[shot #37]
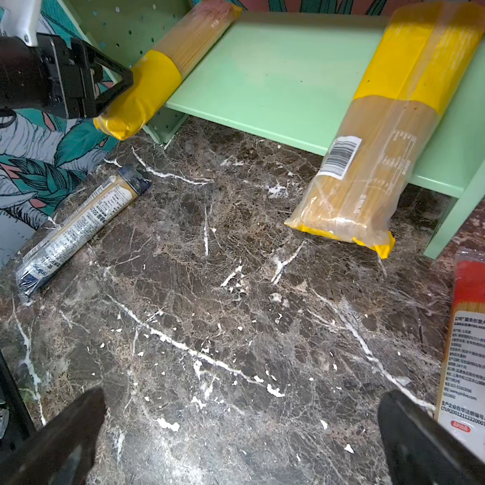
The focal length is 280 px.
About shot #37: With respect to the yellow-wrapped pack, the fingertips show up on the right side of the frame.
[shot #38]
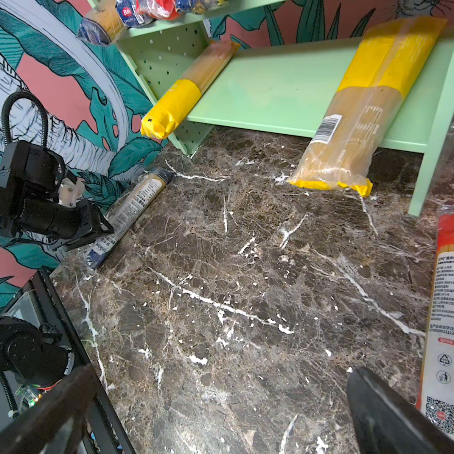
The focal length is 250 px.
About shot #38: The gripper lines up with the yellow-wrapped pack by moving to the right.
